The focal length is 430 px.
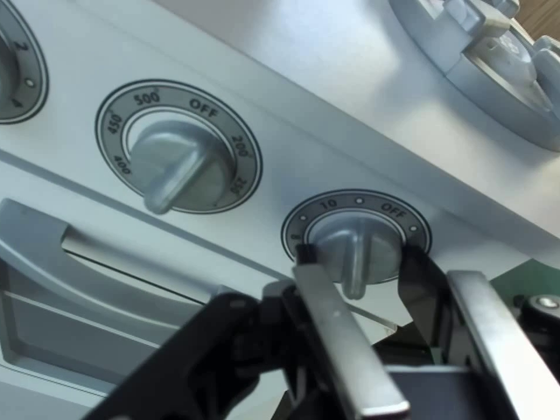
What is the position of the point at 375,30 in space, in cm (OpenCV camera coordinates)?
(3.9, -7.3, 17.3)

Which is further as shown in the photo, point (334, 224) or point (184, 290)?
point (184, 290)

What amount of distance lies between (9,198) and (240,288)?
0.11m

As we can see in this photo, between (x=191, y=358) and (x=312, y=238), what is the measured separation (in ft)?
0.29

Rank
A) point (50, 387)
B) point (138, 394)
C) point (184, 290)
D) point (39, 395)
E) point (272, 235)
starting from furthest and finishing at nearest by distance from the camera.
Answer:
point (39, 395)
point (50, 387)
point (184, 290)
point (272, 235)
point (138, 394)

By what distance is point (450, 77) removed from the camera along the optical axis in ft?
0.60

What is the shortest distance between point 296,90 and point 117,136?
6.7 cm

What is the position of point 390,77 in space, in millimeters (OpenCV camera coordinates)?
(40, -48, 154)

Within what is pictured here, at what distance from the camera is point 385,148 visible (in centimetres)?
13.0

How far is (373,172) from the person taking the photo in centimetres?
14.4

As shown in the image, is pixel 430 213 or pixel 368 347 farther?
pixel 430 213

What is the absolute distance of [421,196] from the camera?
14.1 centimetres

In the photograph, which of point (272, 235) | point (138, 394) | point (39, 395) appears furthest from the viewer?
point (39, 395)

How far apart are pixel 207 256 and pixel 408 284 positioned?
8.6 centimetres

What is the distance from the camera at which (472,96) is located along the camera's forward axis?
18.1 cm

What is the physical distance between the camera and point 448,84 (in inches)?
7.10

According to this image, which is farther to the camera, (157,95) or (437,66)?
(437,66)

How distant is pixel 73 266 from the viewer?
0.18 m

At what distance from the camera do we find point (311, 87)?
0.397 ft

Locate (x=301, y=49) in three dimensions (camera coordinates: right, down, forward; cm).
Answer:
(0.7, -4.9, 13.1)

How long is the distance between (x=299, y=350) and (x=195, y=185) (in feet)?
0.22

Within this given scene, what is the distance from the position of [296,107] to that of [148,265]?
0.382ft

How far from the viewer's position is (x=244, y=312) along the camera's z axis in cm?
11.0
